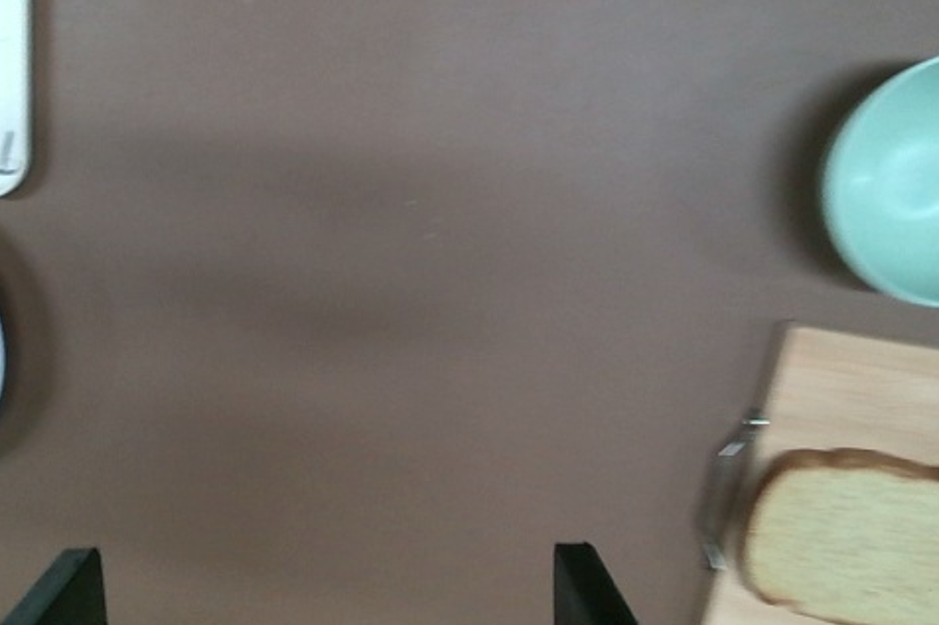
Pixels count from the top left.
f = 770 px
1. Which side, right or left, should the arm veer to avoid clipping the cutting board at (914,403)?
left
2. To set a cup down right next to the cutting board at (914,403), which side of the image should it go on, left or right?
right
